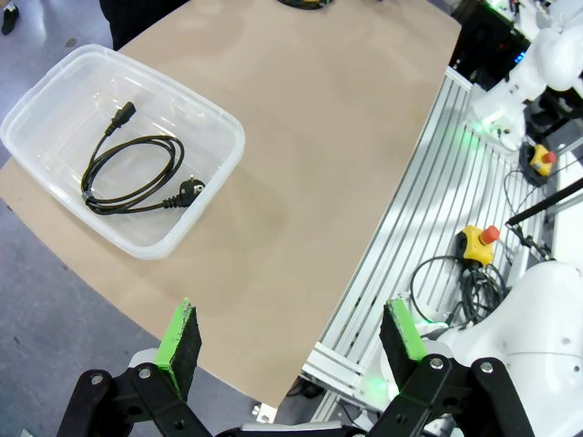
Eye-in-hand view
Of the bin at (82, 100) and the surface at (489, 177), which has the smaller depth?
the bin at (82, 100)

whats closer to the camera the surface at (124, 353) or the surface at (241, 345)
the surface at (241, 345)

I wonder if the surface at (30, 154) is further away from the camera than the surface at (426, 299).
no

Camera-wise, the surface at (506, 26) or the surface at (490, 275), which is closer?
the surface at (490, 275)

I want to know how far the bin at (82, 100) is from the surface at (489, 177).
102.5 cm

